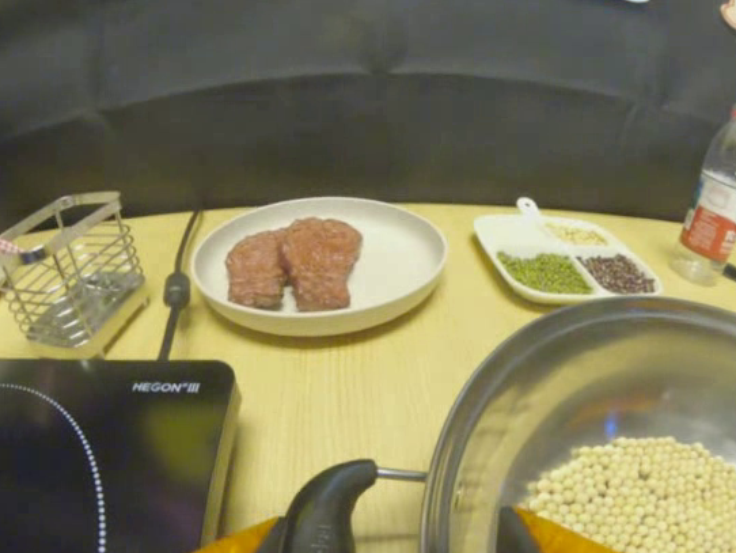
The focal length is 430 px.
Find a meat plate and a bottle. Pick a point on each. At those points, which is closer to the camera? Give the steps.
Meat plate: pixel (402, 258), depth ≈ 38.6 cm
Bottle: pixel (728, 184), depth ≈ 31.3 cm
Compare the depths: 31.3 < 38.6
Closer to the camera: bottle
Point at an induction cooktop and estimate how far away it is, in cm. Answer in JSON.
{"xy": [40, 469], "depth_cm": 13.8}
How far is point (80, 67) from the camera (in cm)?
32.3
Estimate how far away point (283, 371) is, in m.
0.276
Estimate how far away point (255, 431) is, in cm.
23.5
